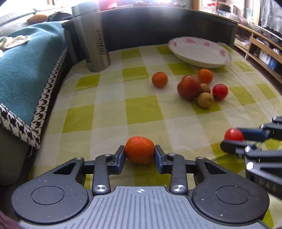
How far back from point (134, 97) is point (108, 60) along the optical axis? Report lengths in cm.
7.8
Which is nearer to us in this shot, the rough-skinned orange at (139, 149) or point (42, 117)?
rough-skinned orange at (139, 149)
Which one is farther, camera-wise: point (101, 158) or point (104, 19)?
point (104, 19)
